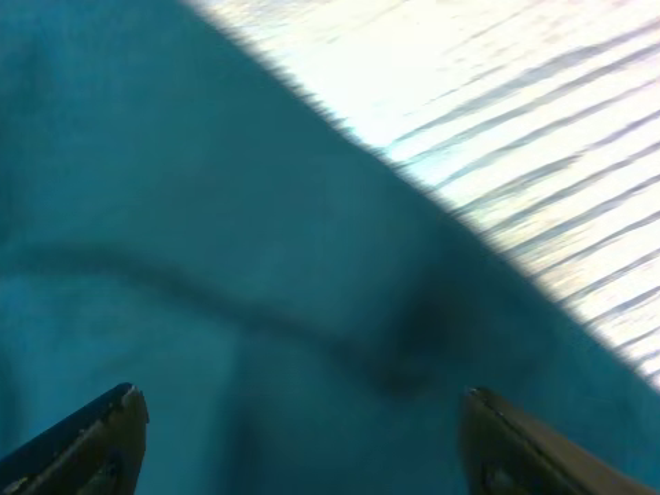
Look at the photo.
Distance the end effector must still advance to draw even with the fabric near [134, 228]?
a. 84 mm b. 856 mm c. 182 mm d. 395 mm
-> a
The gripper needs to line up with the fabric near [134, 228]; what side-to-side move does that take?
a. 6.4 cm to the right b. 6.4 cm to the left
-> b
